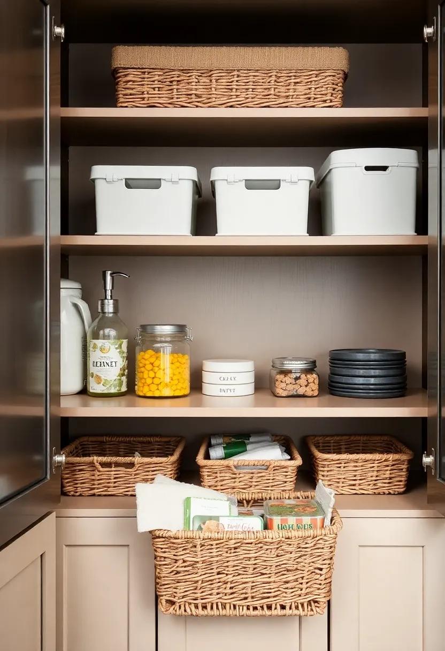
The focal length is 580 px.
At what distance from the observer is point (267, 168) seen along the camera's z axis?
148cm

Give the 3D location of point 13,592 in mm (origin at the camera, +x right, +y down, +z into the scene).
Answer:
(-404, 516, 1112)

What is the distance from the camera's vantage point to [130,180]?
1543 millimetres

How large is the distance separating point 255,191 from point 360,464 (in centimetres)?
76

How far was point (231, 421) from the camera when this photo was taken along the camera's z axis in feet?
5.95

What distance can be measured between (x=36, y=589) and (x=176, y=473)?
1.49ft

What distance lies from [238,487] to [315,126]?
0.98 meters

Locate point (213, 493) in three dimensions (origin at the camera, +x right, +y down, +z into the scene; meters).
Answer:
(-0.02, 0.40, 1.37)

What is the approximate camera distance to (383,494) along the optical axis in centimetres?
151

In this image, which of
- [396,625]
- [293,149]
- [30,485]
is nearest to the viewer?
[30,485]

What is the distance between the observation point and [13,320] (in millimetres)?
1089

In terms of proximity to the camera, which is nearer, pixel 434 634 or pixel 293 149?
pixel 434 634

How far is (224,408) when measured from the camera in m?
1.43

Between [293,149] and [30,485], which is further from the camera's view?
[293,149]

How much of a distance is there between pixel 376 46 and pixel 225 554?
1.55 metres

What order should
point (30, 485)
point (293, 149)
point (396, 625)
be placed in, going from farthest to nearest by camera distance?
point (293, 149) → point (396, 625) → point (30, 485)

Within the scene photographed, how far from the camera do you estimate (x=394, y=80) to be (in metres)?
1.79

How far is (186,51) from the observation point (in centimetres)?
147

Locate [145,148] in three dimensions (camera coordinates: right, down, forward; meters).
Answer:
(-0.24, -0.56, 1.80)

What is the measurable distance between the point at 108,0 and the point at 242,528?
136cm

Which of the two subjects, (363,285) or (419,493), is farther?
(363,285)

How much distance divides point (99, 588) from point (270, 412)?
1.95 ft

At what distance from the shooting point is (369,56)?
5.91ft
